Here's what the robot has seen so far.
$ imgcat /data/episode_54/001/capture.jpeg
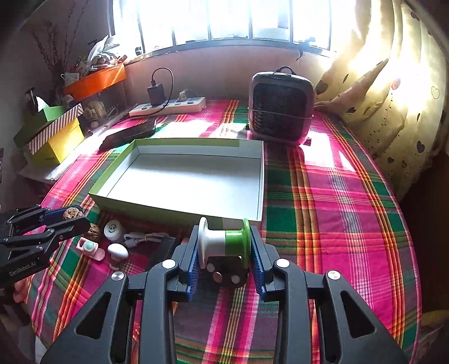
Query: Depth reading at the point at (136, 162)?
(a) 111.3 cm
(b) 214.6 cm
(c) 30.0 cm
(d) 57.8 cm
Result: c
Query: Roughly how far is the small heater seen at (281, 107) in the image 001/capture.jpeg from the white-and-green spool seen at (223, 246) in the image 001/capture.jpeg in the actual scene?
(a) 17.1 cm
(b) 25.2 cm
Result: b
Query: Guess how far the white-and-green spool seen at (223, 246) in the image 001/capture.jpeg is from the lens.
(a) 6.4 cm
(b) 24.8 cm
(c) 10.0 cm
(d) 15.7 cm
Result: c
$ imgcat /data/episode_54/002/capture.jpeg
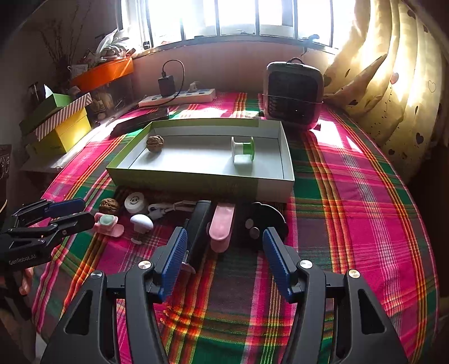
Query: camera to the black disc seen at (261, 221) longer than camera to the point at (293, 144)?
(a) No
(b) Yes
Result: a
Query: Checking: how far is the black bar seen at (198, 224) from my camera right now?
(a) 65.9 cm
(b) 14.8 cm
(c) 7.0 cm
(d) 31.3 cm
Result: b
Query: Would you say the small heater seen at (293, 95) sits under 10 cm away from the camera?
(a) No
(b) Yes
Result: a
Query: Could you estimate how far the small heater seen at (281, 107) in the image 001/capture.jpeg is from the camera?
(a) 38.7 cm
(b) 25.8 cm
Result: b
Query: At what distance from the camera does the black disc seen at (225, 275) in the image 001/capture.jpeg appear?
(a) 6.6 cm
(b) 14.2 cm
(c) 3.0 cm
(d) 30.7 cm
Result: b
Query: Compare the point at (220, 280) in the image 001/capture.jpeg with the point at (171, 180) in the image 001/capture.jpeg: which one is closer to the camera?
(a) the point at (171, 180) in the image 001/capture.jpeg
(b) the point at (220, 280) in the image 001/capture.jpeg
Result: b
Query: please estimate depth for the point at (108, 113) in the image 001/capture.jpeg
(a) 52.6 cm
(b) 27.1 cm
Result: a
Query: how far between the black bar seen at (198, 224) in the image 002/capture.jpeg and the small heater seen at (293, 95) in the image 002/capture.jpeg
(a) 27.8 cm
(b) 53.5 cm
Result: a
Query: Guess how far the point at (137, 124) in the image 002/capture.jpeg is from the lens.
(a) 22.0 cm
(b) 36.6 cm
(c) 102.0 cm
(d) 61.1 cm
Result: b
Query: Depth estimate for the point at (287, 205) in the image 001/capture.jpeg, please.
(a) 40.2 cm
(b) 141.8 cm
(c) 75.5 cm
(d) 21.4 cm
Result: d
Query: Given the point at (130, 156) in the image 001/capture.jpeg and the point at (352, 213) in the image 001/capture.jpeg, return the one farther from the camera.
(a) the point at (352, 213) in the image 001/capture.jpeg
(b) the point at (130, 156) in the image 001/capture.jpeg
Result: b
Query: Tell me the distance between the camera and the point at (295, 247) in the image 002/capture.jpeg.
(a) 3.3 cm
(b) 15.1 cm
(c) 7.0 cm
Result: b
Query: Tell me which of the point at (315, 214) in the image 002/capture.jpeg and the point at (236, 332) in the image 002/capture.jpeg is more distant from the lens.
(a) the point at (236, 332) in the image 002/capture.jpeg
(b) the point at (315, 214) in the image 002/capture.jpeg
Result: b
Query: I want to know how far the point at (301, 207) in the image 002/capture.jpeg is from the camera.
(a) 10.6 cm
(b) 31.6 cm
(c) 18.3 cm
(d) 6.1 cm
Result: c
